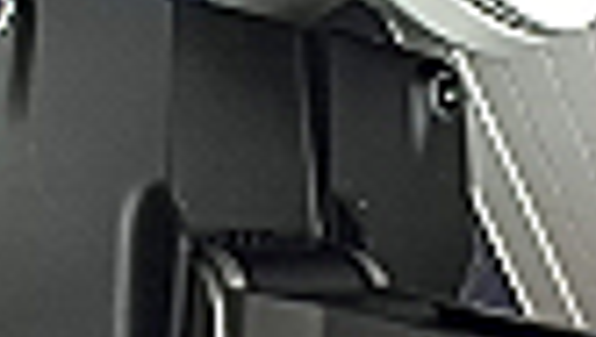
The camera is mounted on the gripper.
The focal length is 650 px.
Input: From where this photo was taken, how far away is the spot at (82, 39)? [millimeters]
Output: Roughly 541 millimeters from the viewpoint.
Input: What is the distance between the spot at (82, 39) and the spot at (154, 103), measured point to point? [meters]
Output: About 0.083 meters apart.
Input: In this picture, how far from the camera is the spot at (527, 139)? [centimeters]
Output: Roughly 110.9 centimeters from the viewpoint.
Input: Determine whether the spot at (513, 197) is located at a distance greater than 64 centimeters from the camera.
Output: yep
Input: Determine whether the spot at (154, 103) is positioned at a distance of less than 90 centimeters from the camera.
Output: yep
